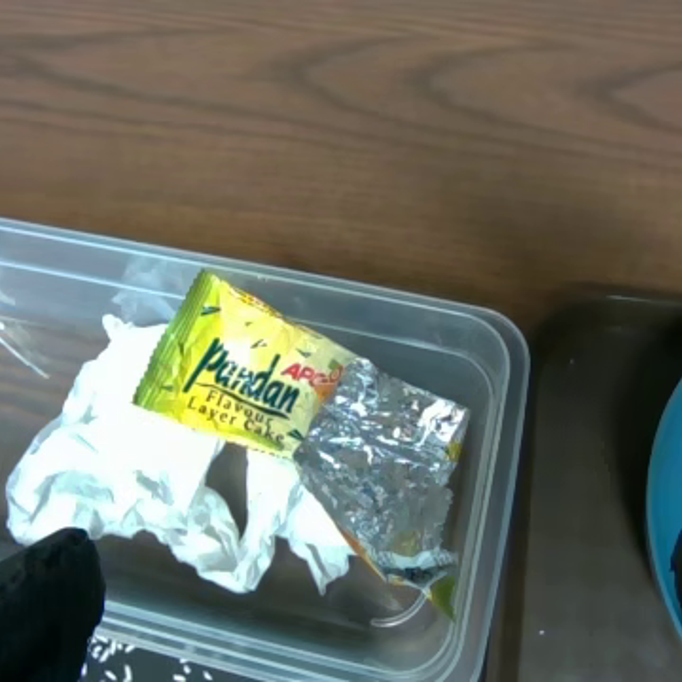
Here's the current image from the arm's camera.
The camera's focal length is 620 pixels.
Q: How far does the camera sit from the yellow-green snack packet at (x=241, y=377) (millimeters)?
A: 241 mm
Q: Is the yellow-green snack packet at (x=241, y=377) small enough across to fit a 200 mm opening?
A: yep
